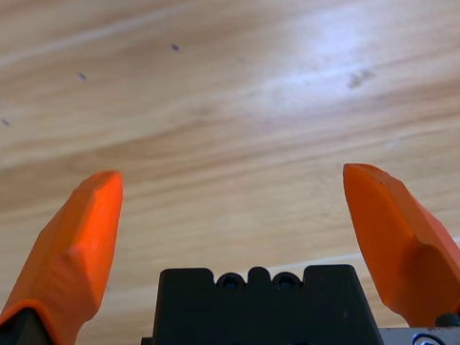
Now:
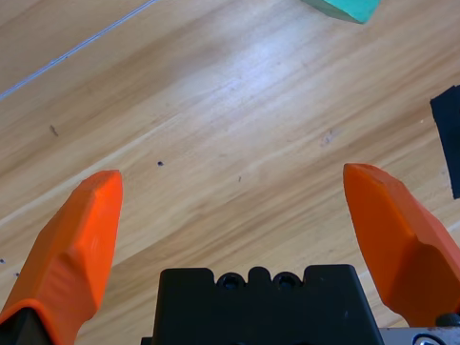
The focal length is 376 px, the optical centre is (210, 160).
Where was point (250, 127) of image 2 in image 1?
[279, 38]
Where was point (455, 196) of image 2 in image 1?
out of view
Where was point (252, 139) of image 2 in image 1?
[277, 53]
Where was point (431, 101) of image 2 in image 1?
out of view
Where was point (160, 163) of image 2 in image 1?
[175, 48]
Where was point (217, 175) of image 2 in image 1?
[229, 83]
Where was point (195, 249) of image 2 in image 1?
[185, 159]
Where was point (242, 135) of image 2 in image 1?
[267, 45]
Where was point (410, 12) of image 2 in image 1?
out of view
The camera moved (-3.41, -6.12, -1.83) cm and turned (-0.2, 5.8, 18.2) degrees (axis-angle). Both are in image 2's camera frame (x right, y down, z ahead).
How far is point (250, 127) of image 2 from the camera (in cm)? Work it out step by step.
Same point in image 1: (279, 38)
Lens distortion: small
Without the rotation = (279, 38) rotated by (0.2, -5.8, -18.2) degrees = (200, 28)
Shift in y = 28 - 127 = -99 px
Pixels from centre = 28 - 160 = -132 px
Depth = (focal length * move down - pixels from centre * move ahead) / shift = (376 * (-6.12) - (-132) * (-1.83)) / (-99) = (-2301.12 - 241.56) / (-99) = -2542.68 / (-99) = 25.7 cm
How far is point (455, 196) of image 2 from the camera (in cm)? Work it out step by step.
Same point in image 1: out of view, so can't triangulate
Depth by eye ≈ 31.6 cm
